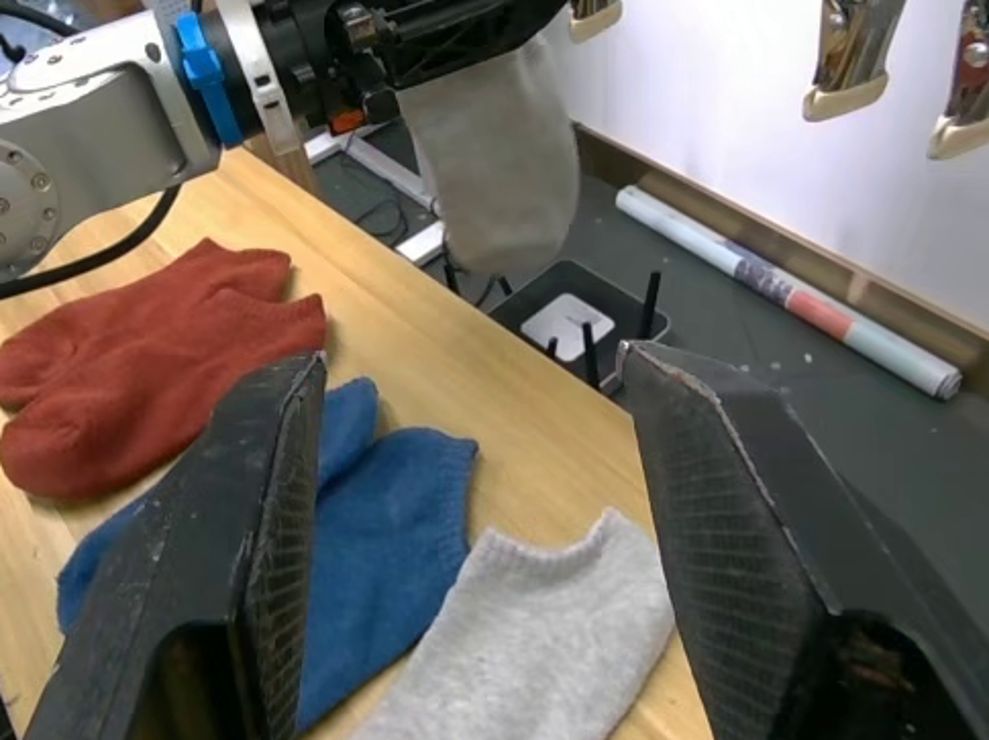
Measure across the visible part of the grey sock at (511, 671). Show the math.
True size ≈ 7.5 cm
Edges: (437, 622), (607, 735)
Size in pixels = sqrt((607 - 437)^2 + (735 - 622)^2) = 204 px
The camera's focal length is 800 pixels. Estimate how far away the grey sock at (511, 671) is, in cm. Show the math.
Depth = focal length * true size / size in pixels = 800 * 7.5 / 204 = 29.4 cm
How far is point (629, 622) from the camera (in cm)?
30.8
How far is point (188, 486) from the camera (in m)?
0.071
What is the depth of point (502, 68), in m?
0.308
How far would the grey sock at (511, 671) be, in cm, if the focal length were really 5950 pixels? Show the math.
Depth = focal length * true size / size in pixels = 5950 * 7.5 / 204 = 218.8 cm
